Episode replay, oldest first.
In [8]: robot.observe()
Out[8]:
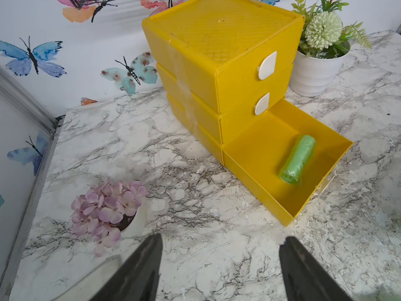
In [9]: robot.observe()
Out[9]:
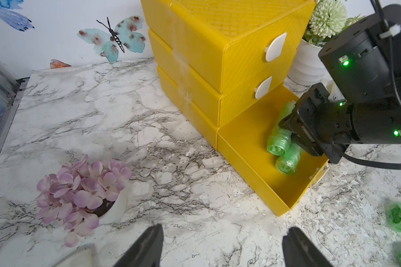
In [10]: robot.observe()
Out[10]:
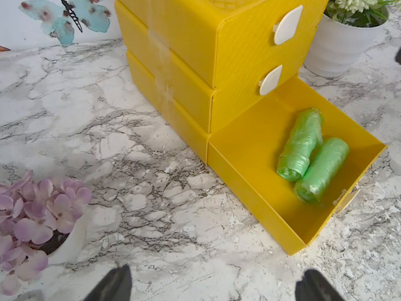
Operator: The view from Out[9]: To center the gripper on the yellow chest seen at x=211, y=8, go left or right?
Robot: Easy: left.
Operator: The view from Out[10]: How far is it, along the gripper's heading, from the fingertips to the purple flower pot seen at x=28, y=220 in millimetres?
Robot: Close to 108 mm.
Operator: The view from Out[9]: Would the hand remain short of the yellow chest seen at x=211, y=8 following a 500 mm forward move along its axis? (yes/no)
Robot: no
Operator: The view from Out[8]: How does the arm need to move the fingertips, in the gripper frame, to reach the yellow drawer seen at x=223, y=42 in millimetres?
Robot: To get to the yellow drawer seen at x=223, y=42: 7 mm to the right, 80 mm up and 224 mm forward.
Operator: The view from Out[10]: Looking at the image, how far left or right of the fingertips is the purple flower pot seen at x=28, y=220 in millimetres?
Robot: Estimate: 160 mm to the left.
